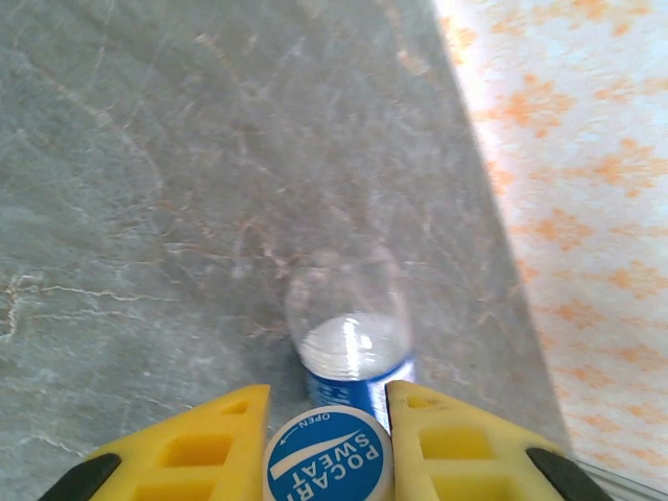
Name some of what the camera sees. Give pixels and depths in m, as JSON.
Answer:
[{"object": "blue cap", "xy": [327, 459], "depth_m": 0.074}]

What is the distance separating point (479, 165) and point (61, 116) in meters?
0.31

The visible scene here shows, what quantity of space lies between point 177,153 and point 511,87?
29.5 centimetres

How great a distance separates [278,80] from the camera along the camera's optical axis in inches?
7.79

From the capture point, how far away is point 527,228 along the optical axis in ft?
1.45

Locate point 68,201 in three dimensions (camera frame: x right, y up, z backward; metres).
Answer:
(-0.089, 0.017, -0.140)

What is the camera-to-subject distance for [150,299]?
0.534 feet

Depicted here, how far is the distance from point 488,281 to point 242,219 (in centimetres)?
28.1

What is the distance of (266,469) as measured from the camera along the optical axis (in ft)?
0.24

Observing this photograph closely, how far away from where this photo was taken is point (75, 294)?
0.14 meters

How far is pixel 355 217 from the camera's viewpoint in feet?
0.81

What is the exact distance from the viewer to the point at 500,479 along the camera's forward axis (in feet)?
0.19

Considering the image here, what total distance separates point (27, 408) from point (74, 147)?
8.9 centimetres

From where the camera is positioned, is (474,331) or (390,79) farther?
(474,331)

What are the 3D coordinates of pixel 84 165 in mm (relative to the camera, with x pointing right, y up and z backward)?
(-85, 30, -142)

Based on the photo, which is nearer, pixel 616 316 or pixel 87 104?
pixel 87 104

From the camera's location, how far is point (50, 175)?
13.6 centimetres

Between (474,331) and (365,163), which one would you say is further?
(474,331)
